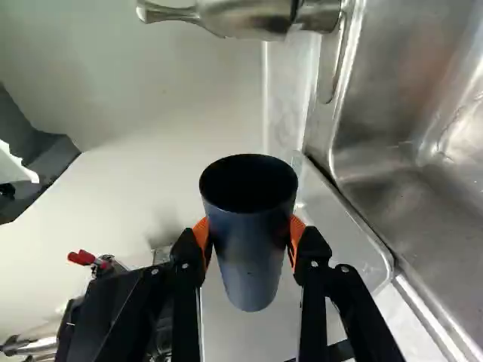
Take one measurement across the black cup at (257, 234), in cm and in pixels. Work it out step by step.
Physical size ≈ 15.6 cm
Edges: (242, 155), (271, 300)
Size in pixels = √((271 - 242)² + (300 - 155)²) = 148 px
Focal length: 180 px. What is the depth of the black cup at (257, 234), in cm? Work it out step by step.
Distance from the camera = focal length × physical size / size in pixels = 180 × 15.6 / 148 = 19.0 cm
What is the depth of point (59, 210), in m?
0.486
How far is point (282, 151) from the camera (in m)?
0.492
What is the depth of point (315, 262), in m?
0.129
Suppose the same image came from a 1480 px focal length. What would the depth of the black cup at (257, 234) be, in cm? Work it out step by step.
Distance from the camera = focal length × physical size / size in pixels = 1480 × 15.6 / 148 = 156.0 cm
